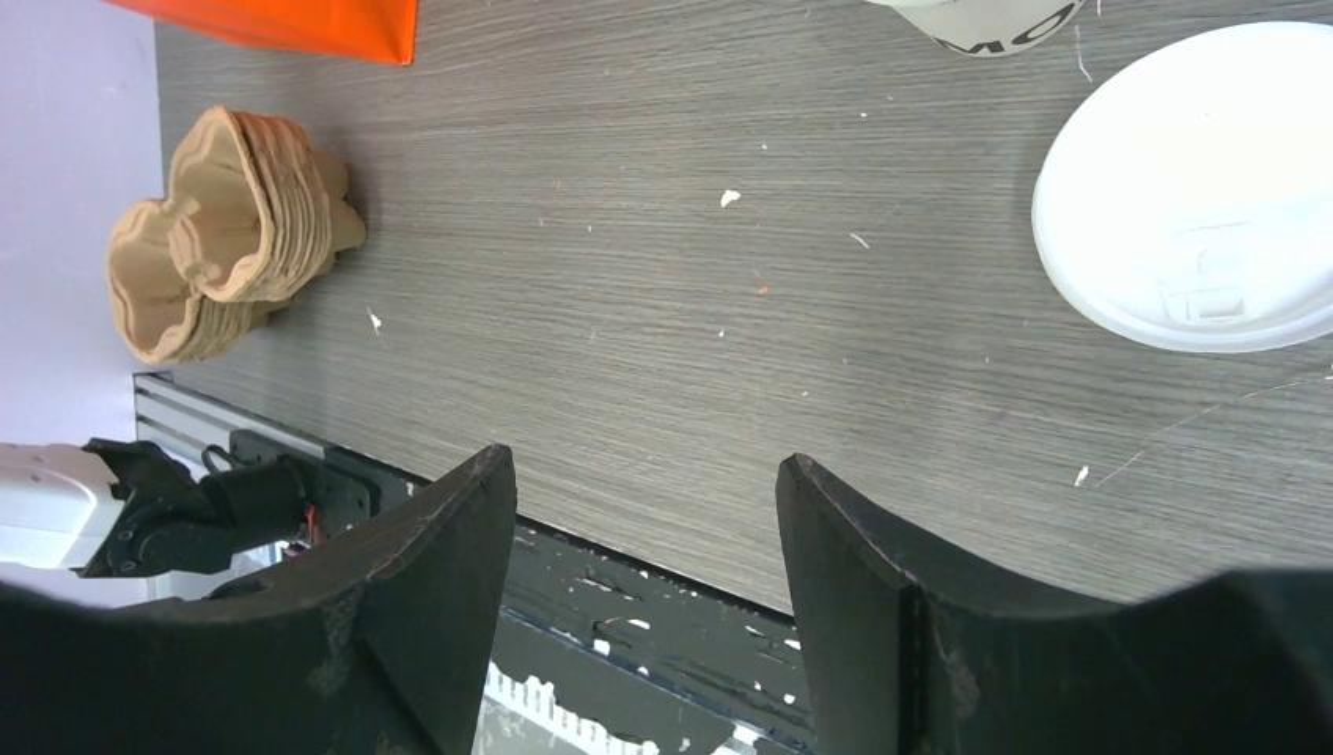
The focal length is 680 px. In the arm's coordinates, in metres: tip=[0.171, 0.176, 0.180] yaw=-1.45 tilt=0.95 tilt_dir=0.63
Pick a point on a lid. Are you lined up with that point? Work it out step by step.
Lid: pixel (1182, 200)
Spot straight below the gripper: (873, 399)
Offset right in the image: about 0.100 m
Offset up in the image: about 0.068 m
Image right, in the arm's axes = (cos(yaw), sin(yaw)) = (cos(-1.45), sin(-1.45)) = (0.121, -0.993)
Image up, in the arm's axes = (-sin(yaw), cos(yaw)) = (0.993, 0.121)
Move = offset right * image right + offset up * image up = 0.100 * (0.121, -0.993) + 0.068 * (0.993, 0.121) = (0.080, -0.091) m
New position = tip + move = (0.171, 0.176) + (0.080, -0.091) = (0.251, 0.085) m
Distance to move = sqrt(0.080^2 + (-0.091)^2) = 0.121 m
Lined up (within 0.02 m)? 0.121 >= 0.02, so no
